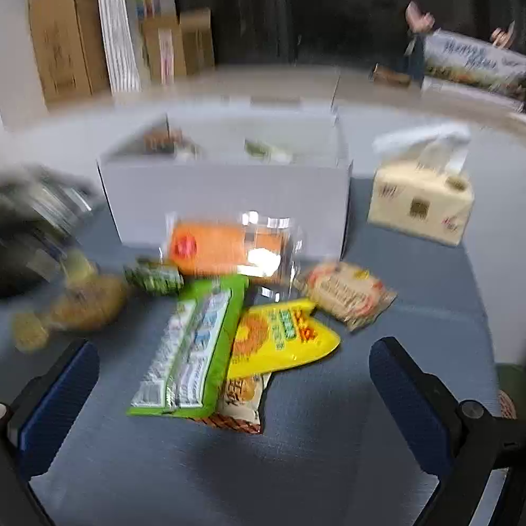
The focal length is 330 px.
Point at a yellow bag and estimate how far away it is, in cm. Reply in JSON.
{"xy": [280, 332], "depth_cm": 26.1}
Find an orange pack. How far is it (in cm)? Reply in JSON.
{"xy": [227, 247], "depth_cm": 34.4}
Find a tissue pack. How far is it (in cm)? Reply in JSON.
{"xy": [418, 199], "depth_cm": 35.3}
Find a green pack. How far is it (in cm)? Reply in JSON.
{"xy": [190, 353], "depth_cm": 24.5}
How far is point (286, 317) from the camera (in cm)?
27.3
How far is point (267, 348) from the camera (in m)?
0.250
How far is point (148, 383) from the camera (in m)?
0.238
